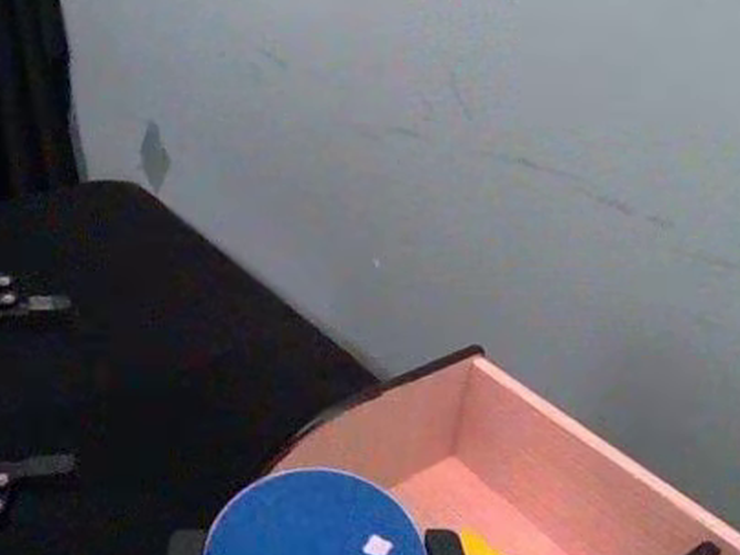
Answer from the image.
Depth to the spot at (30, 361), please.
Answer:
Roughly 486 mm.
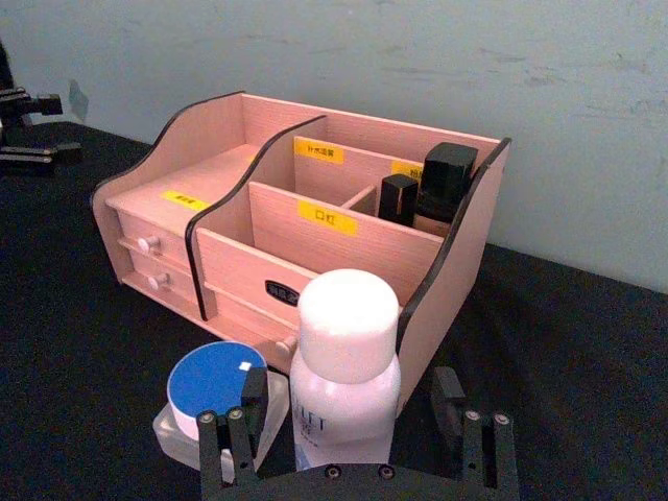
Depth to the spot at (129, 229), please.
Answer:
Roughly 345 mm.
